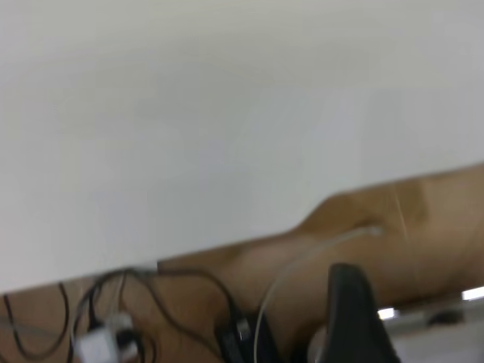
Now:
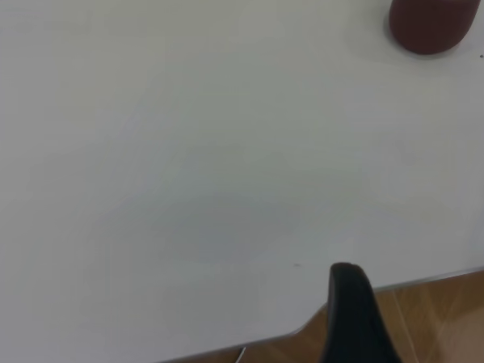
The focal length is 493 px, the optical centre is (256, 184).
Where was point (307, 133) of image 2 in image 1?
[307, 4]
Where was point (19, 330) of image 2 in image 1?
[2, 229]
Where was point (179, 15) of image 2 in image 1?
out of view
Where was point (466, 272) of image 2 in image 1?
[471, 165]
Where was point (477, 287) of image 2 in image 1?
hidden
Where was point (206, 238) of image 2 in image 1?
[194, 132]
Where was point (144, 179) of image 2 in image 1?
[120, 62]
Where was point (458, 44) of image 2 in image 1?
out of view
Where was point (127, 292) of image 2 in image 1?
[112, 190]
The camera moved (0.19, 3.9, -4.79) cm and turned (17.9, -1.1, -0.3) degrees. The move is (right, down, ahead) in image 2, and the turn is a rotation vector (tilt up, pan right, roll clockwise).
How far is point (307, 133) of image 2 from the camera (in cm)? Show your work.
In image 1: (307, 4)
Lens distortion: small
With the camera's turn undone = (307, 4) rotated by (-17.9, 1.1, 0.3) degrees = (314, 166)
Shift in y = 166 − 133 = 33 px
Pixels from centre = 166 − 184 = -18 px
Depth = (focal length × move down − pixels from centre × move ahead) / shift = (493 × 3.9 − (-18) × (-4.79)) / 33 = (1922.7 − 86.22) / 33 = 1836.48 / 33 = 55.7 cm
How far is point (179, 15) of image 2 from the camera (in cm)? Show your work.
In image 1: out of view, so can't triangulate
Estimated depth ≈ 62.4 cm
